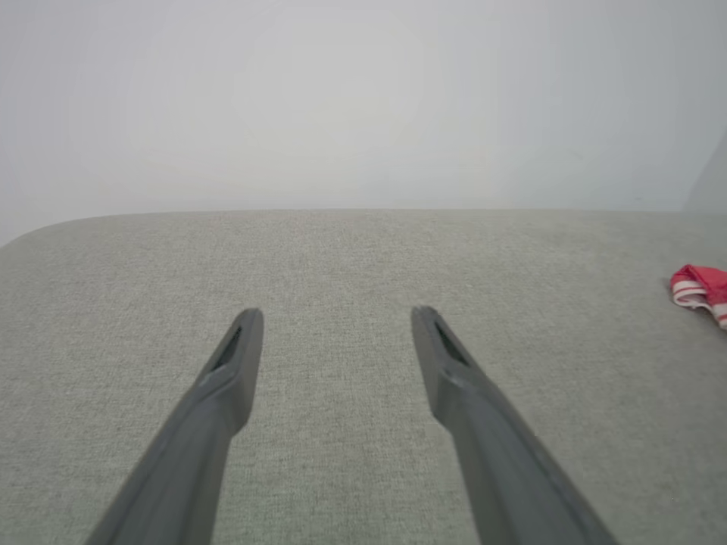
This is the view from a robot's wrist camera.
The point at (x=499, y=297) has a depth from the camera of 28.7cm.
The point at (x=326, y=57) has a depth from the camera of 47.1cm.
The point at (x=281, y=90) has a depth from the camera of 48.8cm.
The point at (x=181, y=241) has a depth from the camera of 35.3cm.
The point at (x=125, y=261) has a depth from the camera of 32.0cm.
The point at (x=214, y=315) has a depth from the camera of 26.0cm.
